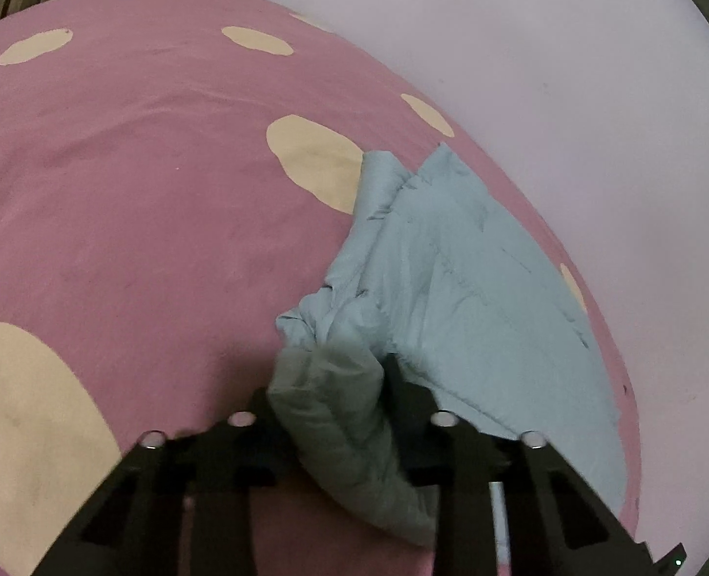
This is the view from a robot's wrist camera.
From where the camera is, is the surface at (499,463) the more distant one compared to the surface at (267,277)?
No

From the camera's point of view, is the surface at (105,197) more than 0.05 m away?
Yes

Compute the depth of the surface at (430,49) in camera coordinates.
0.470 m

